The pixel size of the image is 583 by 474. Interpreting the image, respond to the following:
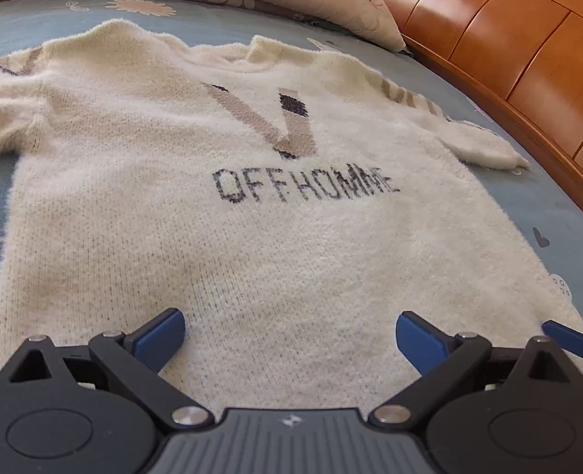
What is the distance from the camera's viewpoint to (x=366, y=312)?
0.18m

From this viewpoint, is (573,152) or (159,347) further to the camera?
(573,152)

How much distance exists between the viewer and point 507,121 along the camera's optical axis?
30.32 inches

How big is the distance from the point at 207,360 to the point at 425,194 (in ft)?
0.79

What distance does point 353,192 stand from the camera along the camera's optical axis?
0.26m

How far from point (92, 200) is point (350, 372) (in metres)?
0.16

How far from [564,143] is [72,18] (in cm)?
108.1

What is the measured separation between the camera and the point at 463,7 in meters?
0.85

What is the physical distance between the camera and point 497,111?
0.79m

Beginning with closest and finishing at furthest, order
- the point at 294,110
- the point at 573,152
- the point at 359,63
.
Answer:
the point at 294,110
the point at 359,63
the point at 573,152

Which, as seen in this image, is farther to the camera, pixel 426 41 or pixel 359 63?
pixel 426 41

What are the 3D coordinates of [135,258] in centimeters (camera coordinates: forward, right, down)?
(15.5, -7.6, 1.1)

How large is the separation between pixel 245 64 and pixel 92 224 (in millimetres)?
305

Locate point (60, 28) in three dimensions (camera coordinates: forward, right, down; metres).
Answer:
(0.340, -0.329, -0.296)

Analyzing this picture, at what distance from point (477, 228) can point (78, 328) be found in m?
0.32

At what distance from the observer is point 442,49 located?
933 millimetres

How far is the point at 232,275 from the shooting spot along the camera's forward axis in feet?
0.56

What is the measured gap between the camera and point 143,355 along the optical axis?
0.334 ft

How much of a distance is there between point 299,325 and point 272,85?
0.28 meters

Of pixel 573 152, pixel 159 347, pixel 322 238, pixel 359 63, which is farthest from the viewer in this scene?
pixel 573 152

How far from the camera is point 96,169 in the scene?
184mm

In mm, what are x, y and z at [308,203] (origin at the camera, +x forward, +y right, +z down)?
(233, 11, -23)
